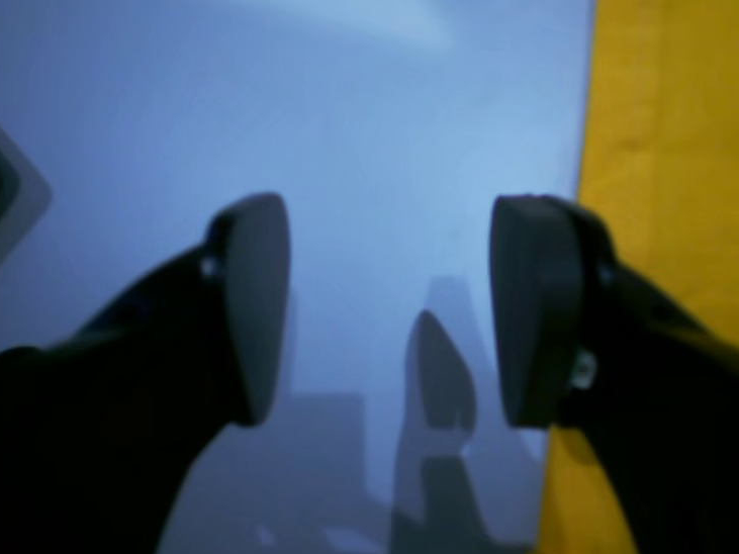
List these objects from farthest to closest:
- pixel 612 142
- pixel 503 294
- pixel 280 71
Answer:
pixel 280 71 > pixel 612 142 > pixel 503 294

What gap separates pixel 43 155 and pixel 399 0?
19.9cm

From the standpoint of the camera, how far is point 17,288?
276 millimetres

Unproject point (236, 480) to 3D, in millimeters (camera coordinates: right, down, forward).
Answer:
(-48, 74, 205)

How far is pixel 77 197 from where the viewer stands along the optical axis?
0.882 ft

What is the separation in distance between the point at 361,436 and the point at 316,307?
4.7 centimetres

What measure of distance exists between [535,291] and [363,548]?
0.422 ft

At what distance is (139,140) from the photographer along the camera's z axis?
25.6 centimetres

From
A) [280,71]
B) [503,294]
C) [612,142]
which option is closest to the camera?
[503,294]

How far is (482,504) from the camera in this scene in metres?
0.16

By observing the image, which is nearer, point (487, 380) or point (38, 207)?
point (487, 380)

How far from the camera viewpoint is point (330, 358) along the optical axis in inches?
7.65

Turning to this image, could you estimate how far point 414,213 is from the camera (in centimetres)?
18.7

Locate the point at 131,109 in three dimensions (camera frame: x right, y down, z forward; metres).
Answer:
(-0.111, -0.079, 0.261)

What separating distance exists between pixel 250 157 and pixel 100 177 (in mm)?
87

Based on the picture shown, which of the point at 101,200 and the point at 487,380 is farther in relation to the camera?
the point at 101,200

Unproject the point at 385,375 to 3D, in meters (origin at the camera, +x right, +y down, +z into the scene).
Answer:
(0.006, 0.033, 0.184)

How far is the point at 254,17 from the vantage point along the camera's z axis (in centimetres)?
23.5

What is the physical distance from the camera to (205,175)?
0.767ft

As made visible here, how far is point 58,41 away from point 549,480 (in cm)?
31.8

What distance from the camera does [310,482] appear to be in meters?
0.19

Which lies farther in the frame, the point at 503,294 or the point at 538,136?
the point at 538,136

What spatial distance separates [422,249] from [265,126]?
0.09 m
